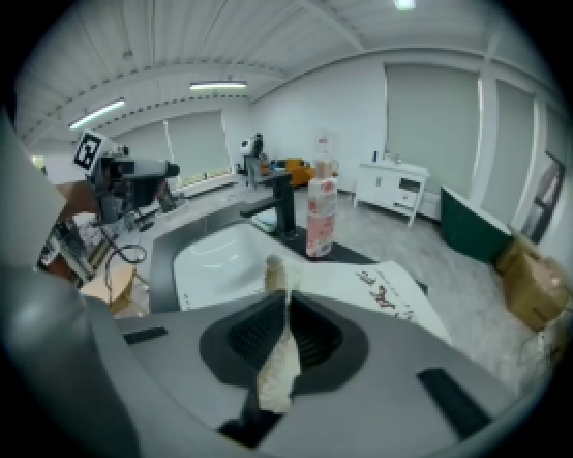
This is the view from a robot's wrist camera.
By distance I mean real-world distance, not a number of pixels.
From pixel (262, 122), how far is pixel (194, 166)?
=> Roughly 2.53 m.
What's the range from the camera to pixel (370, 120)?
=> Somewhere near 1.72 m.
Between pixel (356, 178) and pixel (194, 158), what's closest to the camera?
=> Pixel (356, 178) is closest.
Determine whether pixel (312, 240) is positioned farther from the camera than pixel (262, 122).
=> nope
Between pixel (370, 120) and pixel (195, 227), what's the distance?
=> 2.81 m
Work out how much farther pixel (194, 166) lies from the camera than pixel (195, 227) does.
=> Just about 3.00 m.
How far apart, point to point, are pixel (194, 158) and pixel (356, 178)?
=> My estimate is 4.46 m.
